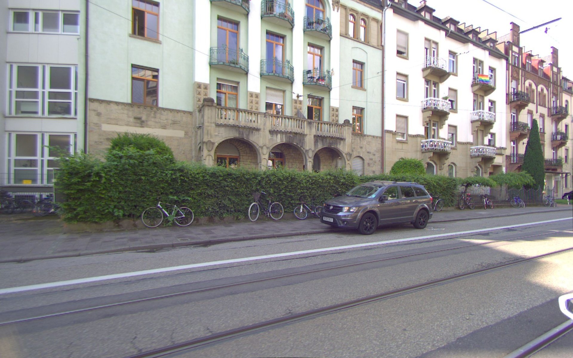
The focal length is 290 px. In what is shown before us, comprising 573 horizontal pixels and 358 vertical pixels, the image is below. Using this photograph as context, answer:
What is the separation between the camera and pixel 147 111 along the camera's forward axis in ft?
50.2

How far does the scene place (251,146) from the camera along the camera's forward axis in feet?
58.0

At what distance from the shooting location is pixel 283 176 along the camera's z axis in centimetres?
1261

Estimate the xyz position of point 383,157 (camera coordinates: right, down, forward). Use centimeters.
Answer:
(767, -181, 2387)

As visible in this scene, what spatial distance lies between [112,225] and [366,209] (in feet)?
26.8

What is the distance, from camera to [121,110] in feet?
48.2

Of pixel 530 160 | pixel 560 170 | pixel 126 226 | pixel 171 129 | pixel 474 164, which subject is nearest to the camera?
pixel 126 226

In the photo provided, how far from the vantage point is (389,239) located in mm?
8139

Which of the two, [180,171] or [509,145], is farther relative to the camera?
[509,145]

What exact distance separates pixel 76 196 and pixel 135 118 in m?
7.12

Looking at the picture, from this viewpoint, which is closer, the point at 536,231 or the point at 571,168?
the point at 536,231

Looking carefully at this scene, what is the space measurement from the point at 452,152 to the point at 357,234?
25.1 metres

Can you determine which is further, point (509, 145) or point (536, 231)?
point (509, 145)

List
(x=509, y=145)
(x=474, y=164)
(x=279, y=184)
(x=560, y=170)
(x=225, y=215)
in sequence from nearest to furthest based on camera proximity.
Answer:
(x=225, y=215) < (x=279, y=184) < (x=474, y=164) < (x=509, y=145) < (x=560, y=170)

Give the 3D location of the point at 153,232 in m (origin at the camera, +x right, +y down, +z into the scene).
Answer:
(-3.96, 1.44, 8.61)

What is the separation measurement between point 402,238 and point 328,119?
44.5 ft

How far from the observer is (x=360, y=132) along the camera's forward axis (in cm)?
2279

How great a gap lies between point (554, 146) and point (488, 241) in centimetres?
4699

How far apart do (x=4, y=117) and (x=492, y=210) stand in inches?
1102

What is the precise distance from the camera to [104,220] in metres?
9.26

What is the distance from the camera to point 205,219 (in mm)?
10847

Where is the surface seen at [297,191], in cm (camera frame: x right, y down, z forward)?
(41, 45, 1295)

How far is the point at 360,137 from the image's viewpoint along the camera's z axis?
75.0 feet
